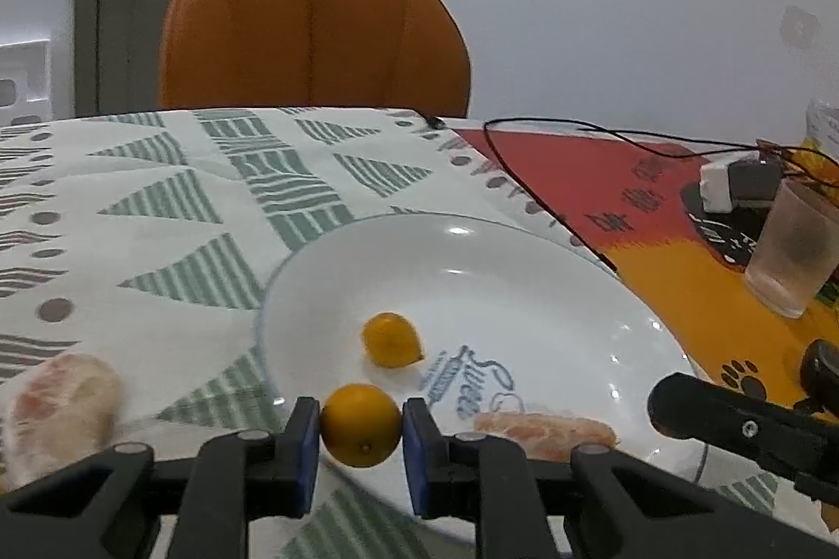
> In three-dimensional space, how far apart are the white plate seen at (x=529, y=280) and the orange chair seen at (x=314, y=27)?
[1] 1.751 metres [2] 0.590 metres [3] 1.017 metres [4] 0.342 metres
2
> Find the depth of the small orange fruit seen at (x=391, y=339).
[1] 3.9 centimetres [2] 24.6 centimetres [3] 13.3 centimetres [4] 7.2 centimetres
2
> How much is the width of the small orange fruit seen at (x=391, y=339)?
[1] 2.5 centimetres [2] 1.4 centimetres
1
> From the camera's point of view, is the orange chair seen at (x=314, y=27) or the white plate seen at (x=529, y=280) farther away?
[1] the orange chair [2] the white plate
1
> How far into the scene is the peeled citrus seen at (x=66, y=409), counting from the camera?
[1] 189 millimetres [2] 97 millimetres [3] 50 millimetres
1
